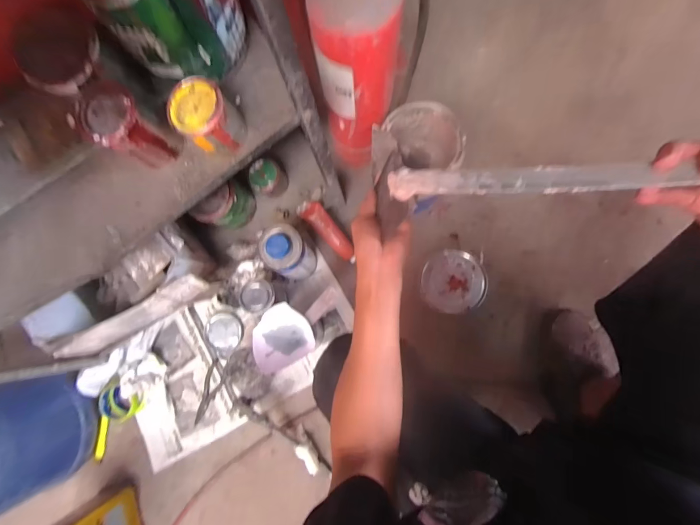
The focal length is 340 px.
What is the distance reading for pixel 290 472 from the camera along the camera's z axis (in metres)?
0.744

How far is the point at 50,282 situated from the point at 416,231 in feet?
2.274

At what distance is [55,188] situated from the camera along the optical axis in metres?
0.512

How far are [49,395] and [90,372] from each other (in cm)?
7.6

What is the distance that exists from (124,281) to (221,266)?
8.68 inches

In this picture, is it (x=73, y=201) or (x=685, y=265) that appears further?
(x=73, y=201)

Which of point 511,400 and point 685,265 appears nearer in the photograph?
point 685,265

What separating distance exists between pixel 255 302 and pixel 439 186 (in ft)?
1.449

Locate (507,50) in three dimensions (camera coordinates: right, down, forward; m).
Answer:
(0.397, -0.535, 0.858)

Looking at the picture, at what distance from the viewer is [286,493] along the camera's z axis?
73.7 cm

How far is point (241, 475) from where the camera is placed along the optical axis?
0.740 m

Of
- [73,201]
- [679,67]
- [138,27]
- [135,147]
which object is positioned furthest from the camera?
[679,67]

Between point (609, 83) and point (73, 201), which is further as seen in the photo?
point (609, 83)

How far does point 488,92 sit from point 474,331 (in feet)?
1.924

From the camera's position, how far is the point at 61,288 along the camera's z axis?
0.492m

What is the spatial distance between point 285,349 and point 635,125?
3.224ft

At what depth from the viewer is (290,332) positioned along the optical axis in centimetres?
69.7

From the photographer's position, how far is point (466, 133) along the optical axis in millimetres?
840

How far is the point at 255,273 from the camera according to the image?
2.612ft

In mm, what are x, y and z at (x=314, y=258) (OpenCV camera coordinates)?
(-86, -9, 816)

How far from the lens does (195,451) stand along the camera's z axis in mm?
757

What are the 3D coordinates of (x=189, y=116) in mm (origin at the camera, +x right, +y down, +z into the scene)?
(-204, -185, 432)

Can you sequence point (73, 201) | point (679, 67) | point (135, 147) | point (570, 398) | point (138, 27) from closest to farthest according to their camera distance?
point (138, 27) → point (135, 147) → point (73, 201) → point (570, 398) → point (679, 67)
